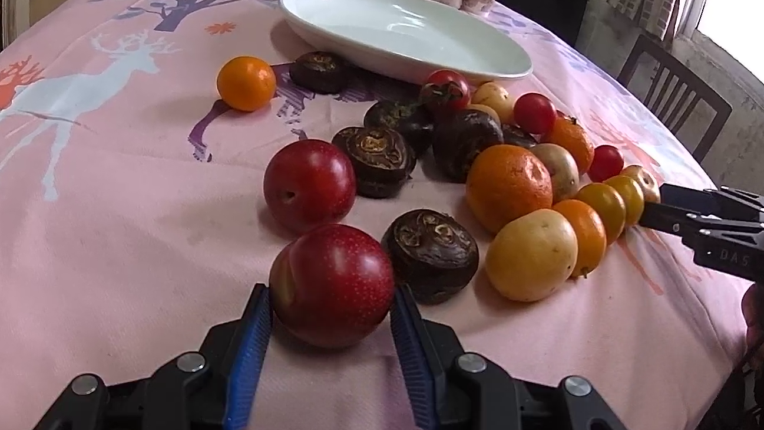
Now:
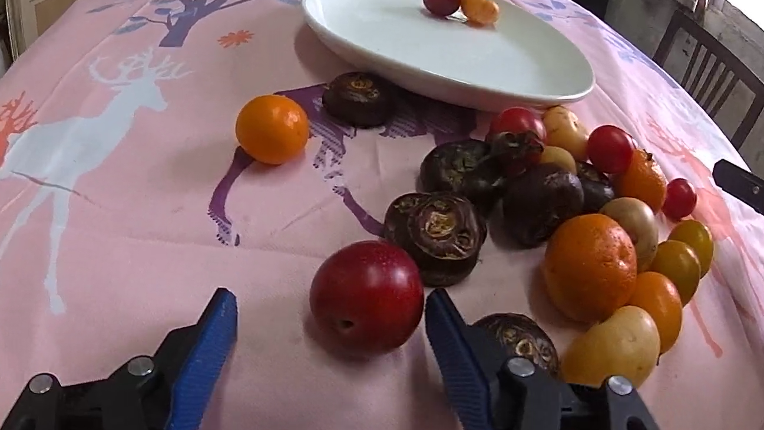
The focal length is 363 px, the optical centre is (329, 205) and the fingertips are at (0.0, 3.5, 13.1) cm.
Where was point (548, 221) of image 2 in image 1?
[470, 155]
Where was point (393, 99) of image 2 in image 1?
[348, 74]
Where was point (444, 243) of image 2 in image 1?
[375, 156]
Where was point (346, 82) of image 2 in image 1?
[309, 57]
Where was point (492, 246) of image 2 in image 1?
[423, 177]
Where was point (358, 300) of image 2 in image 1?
[300, 175]
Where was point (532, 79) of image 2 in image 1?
[471, 61]
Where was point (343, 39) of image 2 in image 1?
[309, 23]
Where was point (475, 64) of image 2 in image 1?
[422, 47]
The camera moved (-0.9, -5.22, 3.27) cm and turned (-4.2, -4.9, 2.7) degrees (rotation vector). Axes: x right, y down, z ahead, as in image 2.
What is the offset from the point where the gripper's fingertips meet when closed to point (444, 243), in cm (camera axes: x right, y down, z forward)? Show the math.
In image 1: (375, 156)
Lens distortion: small
Without the rotation = (375, 156) rotated by (4.2, 4.9, -2.7) degrees = (405, 125)
Shift in y = 125 − 243 = -118 px
Pixels from centre = 125 − 205 = -80 px
Depth = (focal length × move down − pixels from centre × move ahead) / shift = (363 × (-5.22) − (-80) × 3.27) / (-118) = (-1894.86 − (-261.6)) / (-118) = -1633.26 / (-118) = 13.8 cm
Right of the camera = (x − centre x) × depth / focal length = (444 − 329) × 13.8 / 363 = 4.4 cm
Down from the camera = (y − centre y) × depth / focal length = (243 − 205) × 13.8 / 363 = 1.4 cm
Offset = (right, down, depth) − fingertips = (4.4, 1.4, 13.8) − (0.0, 3.5, 13.1) = (4.4, -2.1, 0.7) cm
Between the fingers? maybe
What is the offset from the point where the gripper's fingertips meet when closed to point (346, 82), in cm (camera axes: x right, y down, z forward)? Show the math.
In image 1: (309, 57)
Lens distortion: too large to triangulate
Depth ≈ 21.0 cm
Right of the camera ≈ 1.0 cm
Down from the camera ≈ -7.4 cm
Offset = (right, down, depth) − fingertips = (1.0, -7.4, 21.0) − (0.0, 3.5, 13.1) = (1.0, -10.9, 7.9) cm
Between the fingers? no
